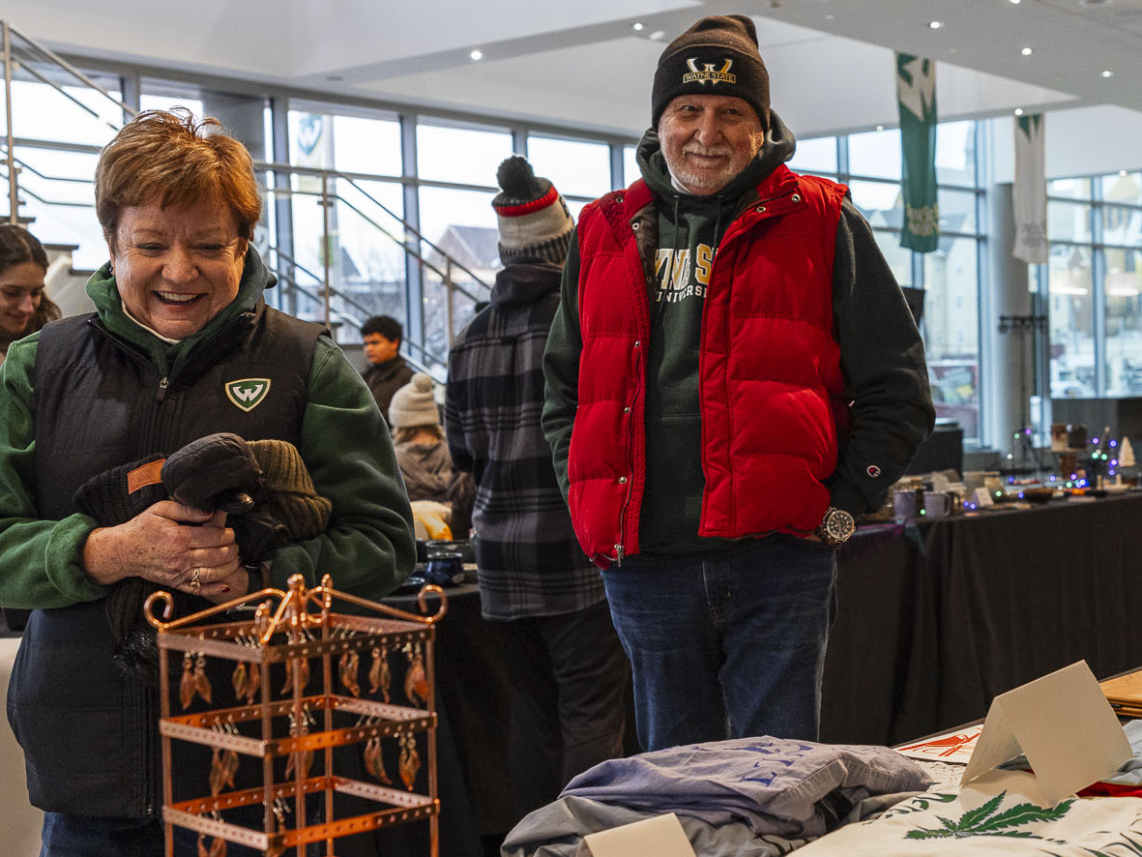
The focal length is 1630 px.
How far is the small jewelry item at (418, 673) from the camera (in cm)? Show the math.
Edge pixels: (418, 641), (418, 705)
Real span ≈ 4.3 cm
Apparent span = 705 − 641 = 64 px
Depth = focal length × real span ÷ apparent span = 1630 × 4.3 ÷ 64 = 109.5 cm
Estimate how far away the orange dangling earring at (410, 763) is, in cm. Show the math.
Edge pixels: (410, 731), (410, 789)
Real span ≈ 3.9 cm
Apparent span = 789 − 731 = 58 px
Depth = focal length × real span ÷ apparent span = 1630 × 3.9 ÷ 58 = 109.6 cm
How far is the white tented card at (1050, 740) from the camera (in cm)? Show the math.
Edge pixels: (963, 784), (1114, 713)
Real span ≈ 15.6 cm
Apparent span = √((1114 − 963)² + (784 − 713)²) = 167 px
Depth = focal length × real span ÷ apparent span = 1630 × 15.6 ÷ 167 = 152.3 cm
